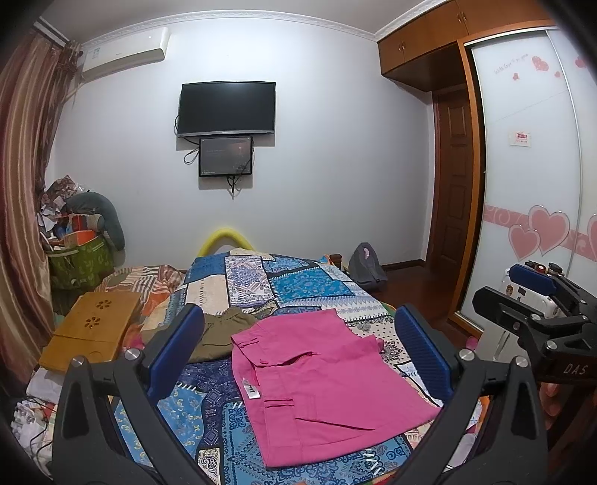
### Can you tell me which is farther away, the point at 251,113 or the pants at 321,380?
The point at 251,113

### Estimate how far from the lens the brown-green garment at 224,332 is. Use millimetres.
About 588 millimetres

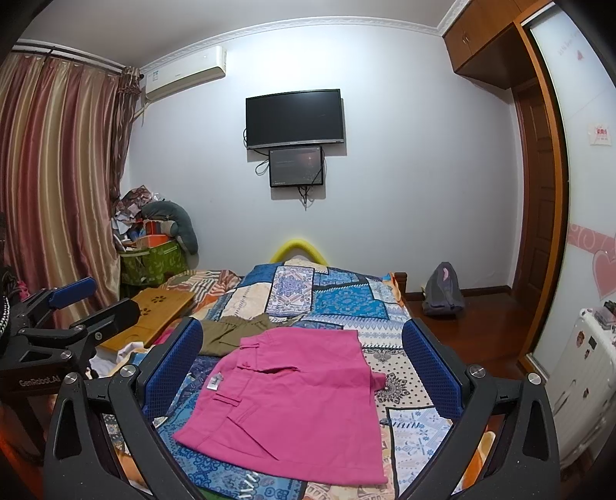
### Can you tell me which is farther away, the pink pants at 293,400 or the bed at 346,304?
The bed

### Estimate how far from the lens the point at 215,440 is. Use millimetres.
About 246 millimetres

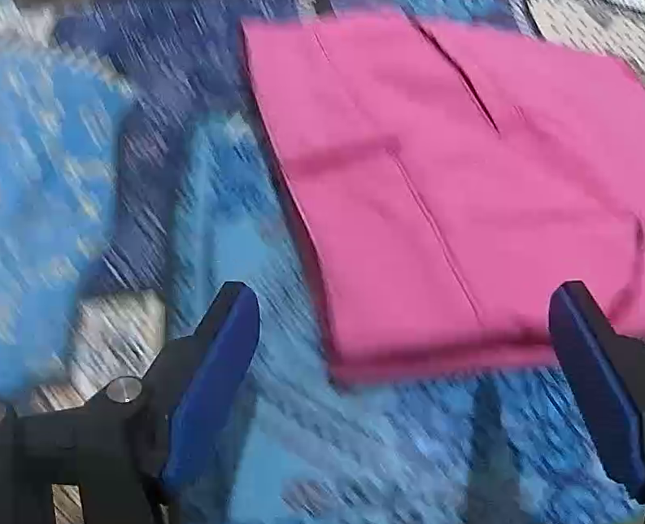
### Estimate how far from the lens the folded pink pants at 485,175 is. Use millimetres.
About 206 millimetres

